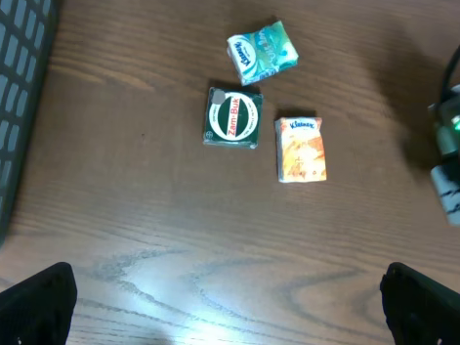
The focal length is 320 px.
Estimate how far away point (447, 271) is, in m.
0.397
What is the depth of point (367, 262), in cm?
38.9
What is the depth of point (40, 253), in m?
0.355
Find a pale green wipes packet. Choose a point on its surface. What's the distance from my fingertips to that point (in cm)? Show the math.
Where the fingertips would meet: pixel (222, 282), depth: about 9.5 cm
Pale green wipes packet: pixel (261, 51), depth: about 35.7 cm
Ahead = object depth - fingertip depth = 35.7 - 9.5 = 26.2 cm
Right of the fingertips: about 4.0 cm
Down from the fingertips: about -16.7 cm
Distance = sqrt(ahead^2 + right^2 + down^2) = sqrt(26.2^2 + 4.0^2 + (-16.7)^2) = 31.3 cm
